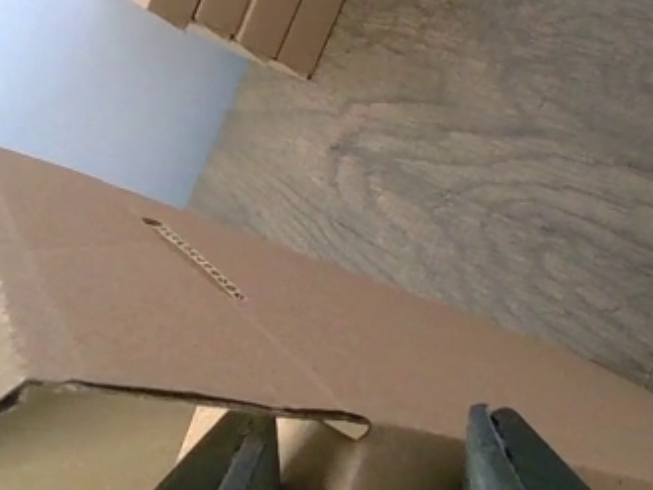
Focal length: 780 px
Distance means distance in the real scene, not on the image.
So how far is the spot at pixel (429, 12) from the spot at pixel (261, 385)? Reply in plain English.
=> Straight line: 407 mm.
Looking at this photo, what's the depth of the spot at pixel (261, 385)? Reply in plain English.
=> Roughly 94 mm from the viewpoint.
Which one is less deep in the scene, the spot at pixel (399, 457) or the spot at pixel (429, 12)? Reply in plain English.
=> The spot at pixel (399, 457) sits closer.
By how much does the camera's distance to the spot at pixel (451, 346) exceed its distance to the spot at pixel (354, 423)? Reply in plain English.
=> 86 mm behind.
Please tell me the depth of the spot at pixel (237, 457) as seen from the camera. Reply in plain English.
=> 81 mm, roughly.
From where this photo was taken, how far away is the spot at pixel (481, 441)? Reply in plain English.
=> It's 86 mm away.
